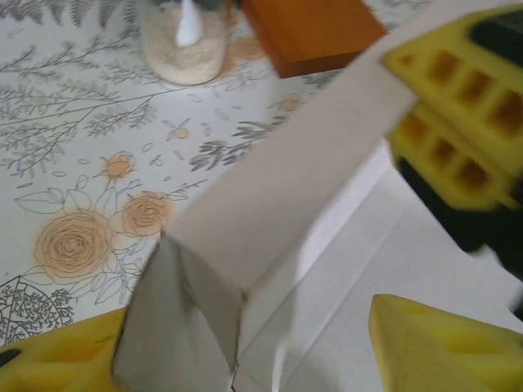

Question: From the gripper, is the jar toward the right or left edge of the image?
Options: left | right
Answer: left

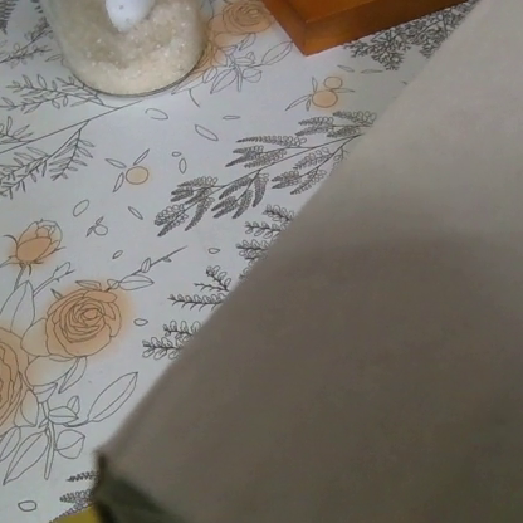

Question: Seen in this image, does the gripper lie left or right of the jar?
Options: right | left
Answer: right

